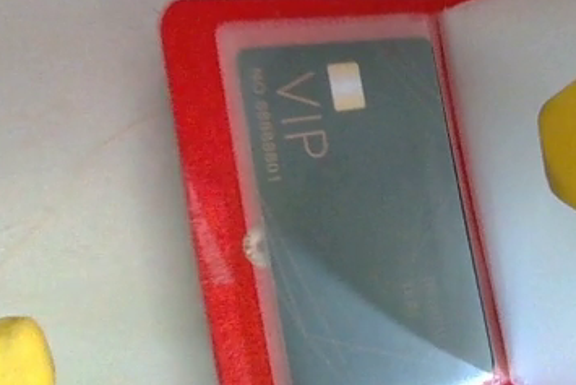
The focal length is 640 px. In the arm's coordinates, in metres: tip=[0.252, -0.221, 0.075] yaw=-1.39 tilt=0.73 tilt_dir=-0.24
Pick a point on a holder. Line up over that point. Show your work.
Holder: at (202, 210)
Spot straight below the gripper: (298, 318)
Offset right in the picture ≈ -0.020 m
Offset up in the picture ≈ 0.022 m
Picture right, in the arm's axes = (cos(yaw), sin(yaw)) = (cos(-1.39), sin(-1.39)) = (0.180, -0.984)
Picture up, in the arm's axes = (-sin(yaw), cos(yaw)) = (0.984, 0.180)
Move = offset right × picture right + offset up × picture up = -0.020 × (0.180, -0.984) + 0.022 × (0.984, 0.180) = (0.018, 0.024) m
Goal = tip + move = (0.252, -0.221) + (0.018, 0.024) = (0.270, -0.197) m
Distance to move = √(0.018² + 0.024²) = 0.030 m
Lined up already (within 0.02 m)? 0.030 ≥ 0.02, so no
